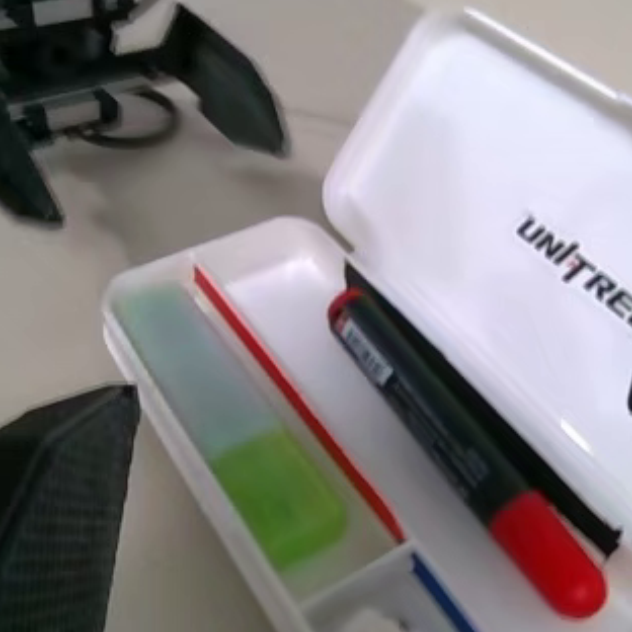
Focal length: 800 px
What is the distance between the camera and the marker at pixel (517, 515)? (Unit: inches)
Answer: Approximately 8.5 inches
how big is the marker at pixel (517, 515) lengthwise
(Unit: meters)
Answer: Approximately 0.127 meters
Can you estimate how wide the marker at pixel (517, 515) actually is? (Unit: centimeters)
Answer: Approximately 1.6 centimeters
